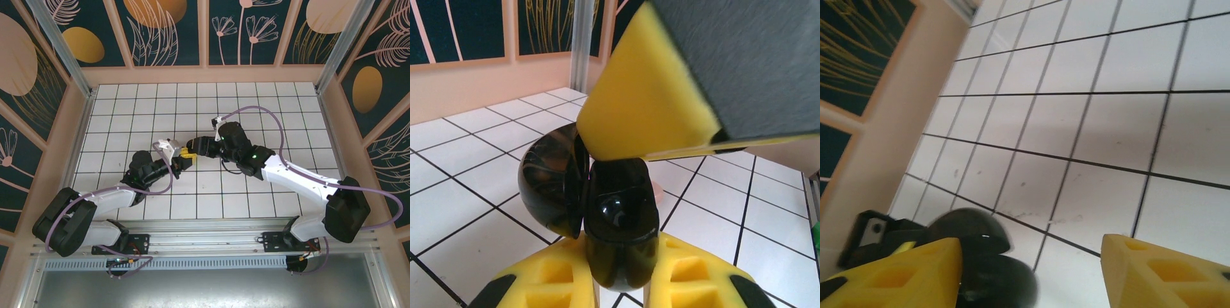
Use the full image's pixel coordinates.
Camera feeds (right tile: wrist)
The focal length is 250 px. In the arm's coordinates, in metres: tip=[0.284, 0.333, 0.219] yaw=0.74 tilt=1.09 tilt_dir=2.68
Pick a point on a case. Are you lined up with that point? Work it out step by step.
Case: at (993, 279)
Spot straight below the gripper: (1154, 277)
Gap right in the image ≈ -0.012 m
Gap up in the image ≈ -0.010 m
Image right, in the arm's axes = (cos(yaw), sin(yaw)) = (cos(0.74), sin(0.74)) = (0.738, 0.674)
Image up, in the arm's axes = (-sin(yaw), cos(yaw)) = (-0.674, 0.738)
Move = gap right × image right + gap up × image up = -0.012 × (0.738, 0.674) + (-0.010) × (-0.674, 0.738) = (-0.002, -0.015) m
Target = tip + move = (0.284, 0.333) + (-0.002, -0.015) = (0.282, 0.318) m
Length of the move = √((-0.002)² + (-0.015)²) = 0.015 m
Lined up (within 0.02 m)? 0.015 < 0.02, so yes
